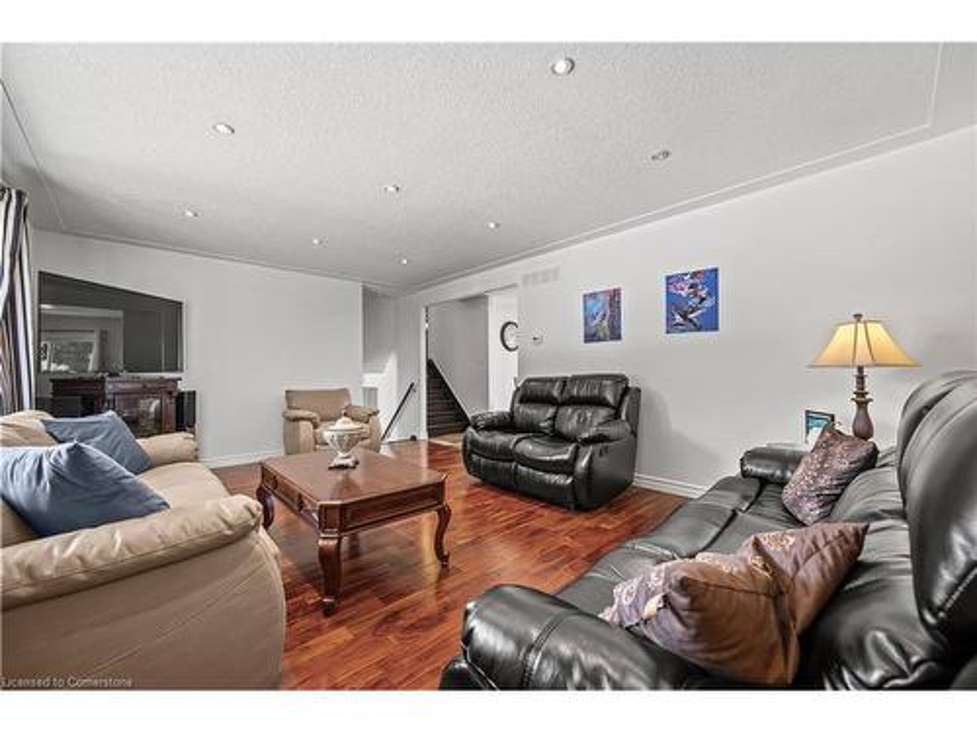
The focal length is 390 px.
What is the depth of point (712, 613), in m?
0.61
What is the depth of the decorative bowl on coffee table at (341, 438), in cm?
225.8
